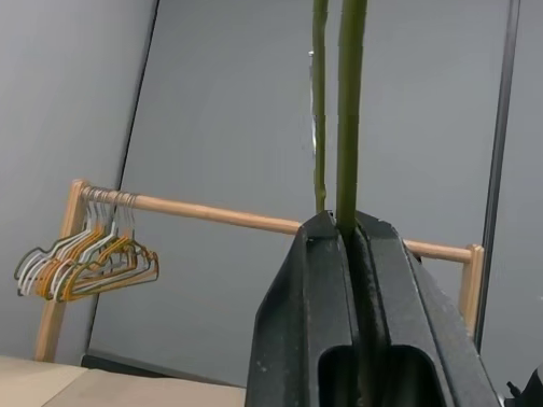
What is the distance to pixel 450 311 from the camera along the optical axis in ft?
0.215

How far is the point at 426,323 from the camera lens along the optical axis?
0.063 metres

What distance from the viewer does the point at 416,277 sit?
70mm

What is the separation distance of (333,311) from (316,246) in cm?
1.4

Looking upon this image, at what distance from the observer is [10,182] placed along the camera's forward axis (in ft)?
3.229

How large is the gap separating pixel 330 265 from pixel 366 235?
0.038 feet

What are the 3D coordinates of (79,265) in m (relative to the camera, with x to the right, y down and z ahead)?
(-0.312, 0.101, 0.711)

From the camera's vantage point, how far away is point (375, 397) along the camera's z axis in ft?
0.216

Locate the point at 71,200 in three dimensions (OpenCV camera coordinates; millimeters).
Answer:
(-365, -5, 801)

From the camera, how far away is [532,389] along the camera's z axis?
1.134 feet

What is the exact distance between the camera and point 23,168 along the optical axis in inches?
40.21

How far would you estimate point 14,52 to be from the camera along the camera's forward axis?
0.942 meters

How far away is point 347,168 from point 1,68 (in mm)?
1048

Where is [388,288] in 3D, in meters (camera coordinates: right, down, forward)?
(0.019, 0.014, 0.068)

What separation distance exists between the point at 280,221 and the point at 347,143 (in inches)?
28.94

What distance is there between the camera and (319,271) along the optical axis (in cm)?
7.0
